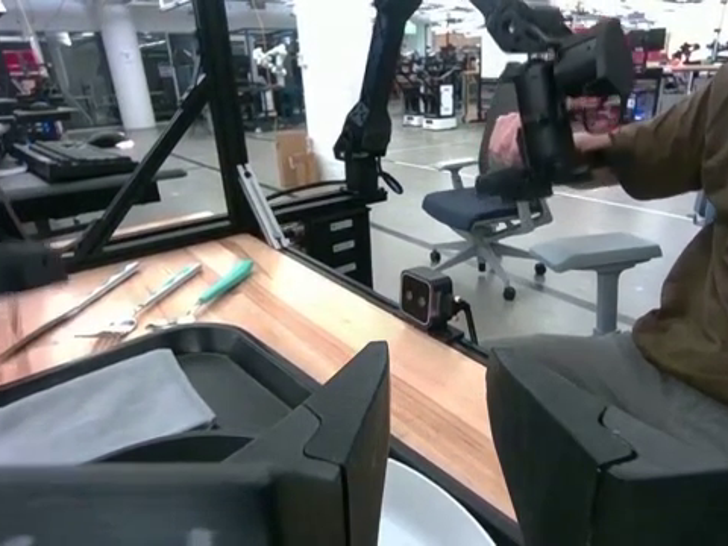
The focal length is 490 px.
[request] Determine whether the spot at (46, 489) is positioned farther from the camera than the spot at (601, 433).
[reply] No.
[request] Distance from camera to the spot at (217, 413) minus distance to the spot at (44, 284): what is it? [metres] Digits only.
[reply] 0.086
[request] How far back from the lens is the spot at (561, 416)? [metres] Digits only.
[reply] 0.069
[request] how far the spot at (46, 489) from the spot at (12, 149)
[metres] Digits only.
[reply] 1.635
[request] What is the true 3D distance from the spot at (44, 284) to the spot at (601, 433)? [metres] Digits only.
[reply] 0.332
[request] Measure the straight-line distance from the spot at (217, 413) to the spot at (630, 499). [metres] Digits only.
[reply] 0.383
